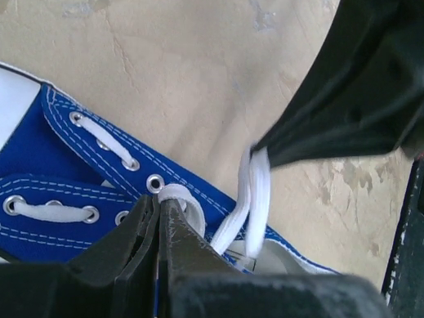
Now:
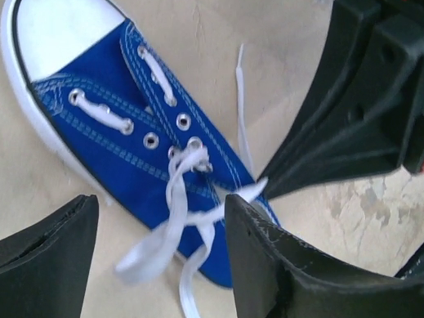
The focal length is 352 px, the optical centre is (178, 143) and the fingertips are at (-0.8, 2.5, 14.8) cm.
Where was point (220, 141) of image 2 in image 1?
[203, 187]
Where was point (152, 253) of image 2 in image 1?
out of view
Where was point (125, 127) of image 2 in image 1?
[87, 215]
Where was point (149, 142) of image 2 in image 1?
[121, 220]
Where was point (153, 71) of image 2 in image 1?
[97, 137]
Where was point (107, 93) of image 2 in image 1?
[51, 184]
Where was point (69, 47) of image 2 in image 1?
out of view
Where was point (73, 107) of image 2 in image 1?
[14, 218]
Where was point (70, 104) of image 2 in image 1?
[9, 215]
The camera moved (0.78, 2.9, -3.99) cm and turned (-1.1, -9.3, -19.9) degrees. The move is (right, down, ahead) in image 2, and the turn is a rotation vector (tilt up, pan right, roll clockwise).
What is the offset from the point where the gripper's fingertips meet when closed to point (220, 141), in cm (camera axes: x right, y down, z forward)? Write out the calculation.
Match in image 1: (203, 187)
Lens distortion: small
With the camera's turn undone = (203, 187) rotated by (1.1, 9.3, 19.9) degrees = (244, 197)
Disparity in y = 197 − 141 = 56 px
Pixels from centre = 197 − 143 = 54 px
Depth = (focal length × move down − pixels from centre × move ahead) ÷ disparity = (352 × 2.9 − 54 × (-3.99)) ÷ 56 = (1020.8 − (-215.46)) ÷ 56 = 1236.26 ÷ 56 = 22.1 cm
Right of the camera = (x − centre x) × depth ÷ focal length = (220 − 178) × 22.1 ÷ 352 = 2.6 cm
Down from the camera = (y − centre y) × depth ÷ focal length = (141 − 143) × 22.1 ÷ 352 = -0.1 cm
From the fingertips = (right, down, depth) − fingertips = (2.6, -0.1, 22.1) − (-0.8, 2.5, 14.8) = (3.4, -2.6, 7.3) cm
Is that point where the fingertips would close? no
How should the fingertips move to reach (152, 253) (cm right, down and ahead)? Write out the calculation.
Match in image 1: out of view, so can't triangulate
Depth ≈ 17.7 cm
Right of the camera = (x − centre x) × depth ÷ focal length = (152 − 178) × 17.7 ÷ 352 = -1.3 cm
Down from the camera = (y − centre y) × depth ÷ focal length = (253 − 143) × 17.7 ÷ 352 = 5.5 cm
From the fingertips = (right, down, depth) − fingertips = (-1.3, 5.5, 17.7) − (-0.8, 2.5, 14.8) = (-0.5, 3.0, 2.9) cm
Is that point where the fingertips would close? no
